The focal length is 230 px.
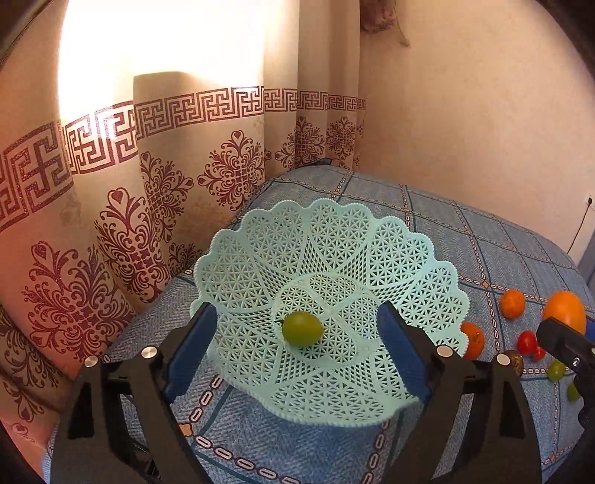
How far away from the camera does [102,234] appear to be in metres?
0.162

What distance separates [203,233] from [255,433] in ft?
1.127

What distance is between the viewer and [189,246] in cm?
38.7

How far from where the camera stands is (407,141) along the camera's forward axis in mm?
906

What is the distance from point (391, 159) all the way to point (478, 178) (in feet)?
1.529

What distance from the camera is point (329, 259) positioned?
0.816ft

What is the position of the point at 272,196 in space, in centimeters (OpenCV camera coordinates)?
(-3.7, -7.9, 37.1)

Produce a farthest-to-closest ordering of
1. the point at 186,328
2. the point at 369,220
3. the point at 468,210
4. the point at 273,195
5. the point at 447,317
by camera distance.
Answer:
the point at 468,210 > the point at 273,195 > the point at 369,220 > the point at 447,317 > the point at 186,328

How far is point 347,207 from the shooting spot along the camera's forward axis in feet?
0.825

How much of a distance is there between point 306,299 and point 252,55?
35.8 cm

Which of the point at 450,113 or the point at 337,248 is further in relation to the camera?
the point at 450,113

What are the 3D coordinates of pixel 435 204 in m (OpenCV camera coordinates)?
(0.288, -0.082, 0.403)

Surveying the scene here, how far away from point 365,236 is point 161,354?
8.88 inches

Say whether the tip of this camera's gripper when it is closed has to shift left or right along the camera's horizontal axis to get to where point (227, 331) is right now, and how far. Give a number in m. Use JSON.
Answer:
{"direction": "left", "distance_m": 0.048}

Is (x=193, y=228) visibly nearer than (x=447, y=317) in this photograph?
No

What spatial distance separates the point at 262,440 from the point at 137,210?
206 mm

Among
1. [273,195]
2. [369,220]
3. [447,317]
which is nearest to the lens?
[447,317]

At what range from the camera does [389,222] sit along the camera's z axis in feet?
0.765

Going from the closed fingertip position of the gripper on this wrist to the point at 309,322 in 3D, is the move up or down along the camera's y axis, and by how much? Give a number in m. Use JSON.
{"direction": "down", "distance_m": 0.022}

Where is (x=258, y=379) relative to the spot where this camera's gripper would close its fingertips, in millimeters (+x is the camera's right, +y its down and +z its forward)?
(-22, 47, -10)

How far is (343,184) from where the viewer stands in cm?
43.1

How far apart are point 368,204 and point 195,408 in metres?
0.353

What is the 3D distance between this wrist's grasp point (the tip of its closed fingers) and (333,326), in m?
0.074

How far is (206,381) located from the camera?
0.141 metres

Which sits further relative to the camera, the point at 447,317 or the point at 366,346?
the point at 366,346

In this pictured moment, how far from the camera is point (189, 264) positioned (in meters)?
0.397

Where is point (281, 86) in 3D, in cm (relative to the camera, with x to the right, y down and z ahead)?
(-2.7, -30.8, 37.4)
